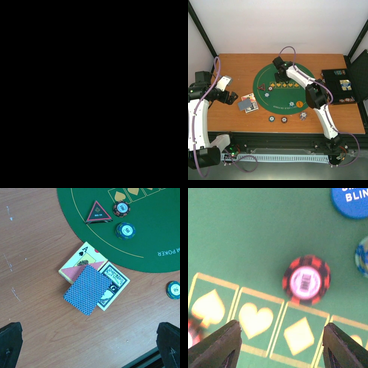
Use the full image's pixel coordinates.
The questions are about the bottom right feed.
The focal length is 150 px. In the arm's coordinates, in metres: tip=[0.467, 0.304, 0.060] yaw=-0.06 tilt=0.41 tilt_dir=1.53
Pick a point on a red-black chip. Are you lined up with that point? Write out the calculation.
Red-black chip: pixel (306, 280)
Going straight down, the gripper lands at: (283, 311)
Error right in the image ≈ 0.020 m
Error up in the image ≈ 0.030 m
Image right, in the arm's axes = (cos(yaw), sin(yaw)) = (cos(-0.06), sin(-0.06)) = (0.998, -0.060)
Image up, in the arm's axes = (-sin(yaw), cos(yaw)) = (0.060, 0.998)
Move = error right × image right + error up × image up = 0.020 × (0.998, -0.060) + 0.030 × (0.060, 0.998) = (0.022, 0.029) m
New position = tip + move = (0.467, 0.304) + (0.022, 0.029) = (0.489, 0.333) m
Distance to move = √(0.022² + 0.029²) = 0.036 m
Lined up (within 0.02 m)? 0.036 ≥ 0.02, so no
